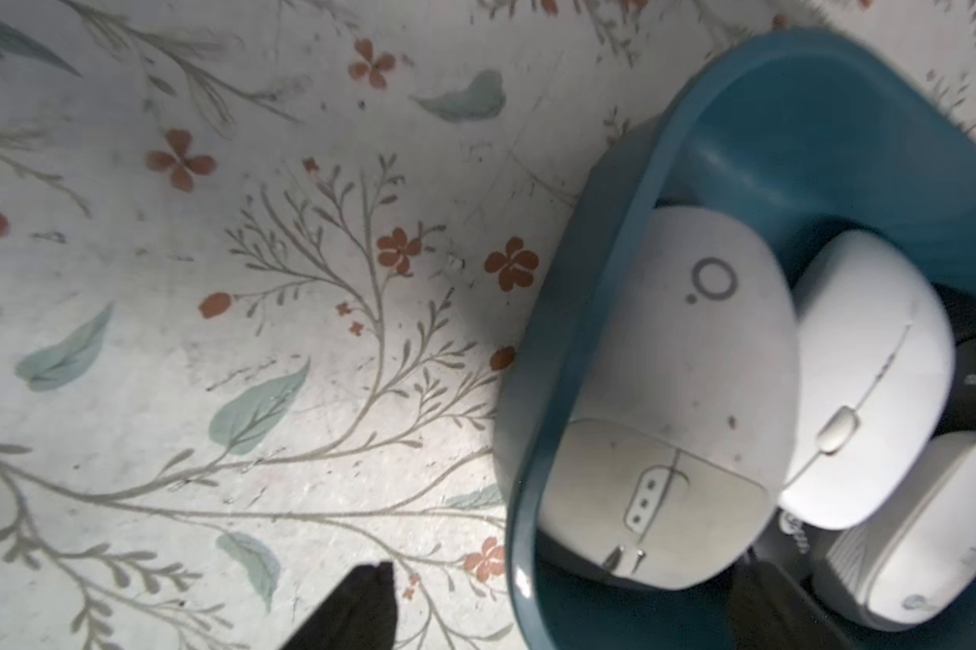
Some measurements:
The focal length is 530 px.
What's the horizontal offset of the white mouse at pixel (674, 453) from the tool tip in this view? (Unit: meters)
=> right by 0.027 meters
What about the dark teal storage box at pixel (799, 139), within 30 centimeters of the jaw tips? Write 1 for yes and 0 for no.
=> 1
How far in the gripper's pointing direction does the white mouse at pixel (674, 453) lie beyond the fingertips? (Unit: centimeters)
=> around 3.0 centimeters
